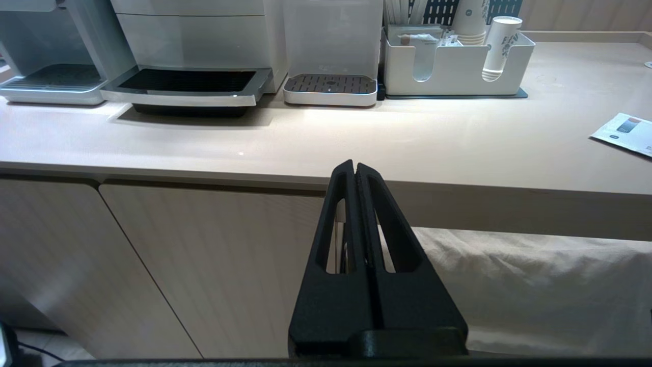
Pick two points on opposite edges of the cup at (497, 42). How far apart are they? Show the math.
Real span ≈ 4.8 cm
Edges: (486, 40), (511, 46)
Span in pixels = √((511 − 486)² + (46 − 40)²) = 26 px
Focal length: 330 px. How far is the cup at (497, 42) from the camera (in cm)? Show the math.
Depth = focal length × real span / span in pixels = 330 × 4.8 / 26 = 60.9 cm
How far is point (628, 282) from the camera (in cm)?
73.0
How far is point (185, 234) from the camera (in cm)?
61.2
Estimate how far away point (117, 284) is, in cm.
77.5
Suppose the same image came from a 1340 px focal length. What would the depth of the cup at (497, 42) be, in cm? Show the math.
Depth = focal length × real span / span in pixels = 1340 × 4.8 / 26 = 247.4 cm
